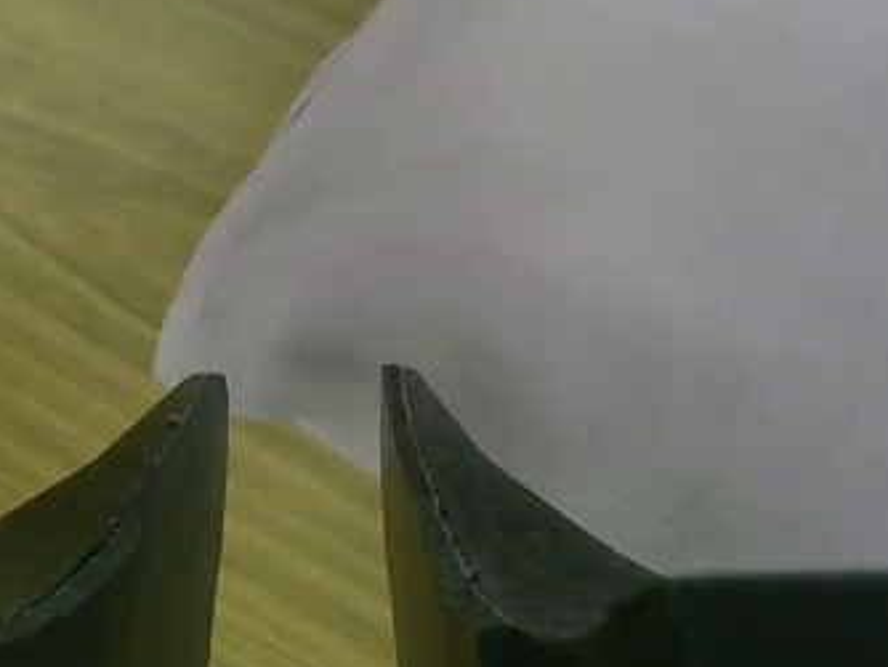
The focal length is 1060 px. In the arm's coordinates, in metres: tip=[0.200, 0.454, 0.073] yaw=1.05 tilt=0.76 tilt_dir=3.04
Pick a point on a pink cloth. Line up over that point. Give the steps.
Pink cloth: pixel (743, 160)
Going straight down, the gripper lands at: (388, 332)
Error right in the image ≈ 0.057 m
Error up in the image ≈ 0.031 m
Image right, in the arm's axes = (cos(yaw), sin(yaw)) = (cos(1.05), sin(1.05)) = (0.498, 0.867)
Image up, in the arm's axes = (-sin(yaw), cos(yaw)) = (-0.867, 0.498)
Move = error right × image right + error up × image up = 0.057 × (0.498, 0.867) + 0.031 × (-0.867, 0.498) = (0.002, 0.065) m
Target = tip + move = (0.200, 0.454) + (0.002, 0.065) = (0.202, 0.519) m
Length of the move = √(0.002² + 0.065²) = 0.065 m
Lined up before moving (within 0.02 m)? 0.065 ≥ 0.02, so no
